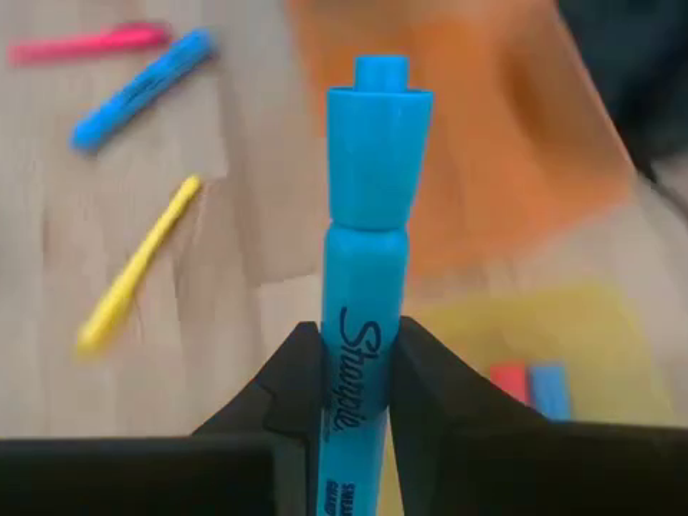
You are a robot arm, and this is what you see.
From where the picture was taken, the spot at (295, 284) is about 283 mm away.
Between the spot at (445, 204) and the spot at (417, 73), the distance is 93 mm.
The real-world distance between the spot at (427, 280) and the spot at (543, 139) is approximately 105 mm.
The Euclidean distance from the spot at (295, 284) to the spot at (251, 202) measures 63 mm.
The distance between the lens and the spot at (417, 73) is 311 mm.
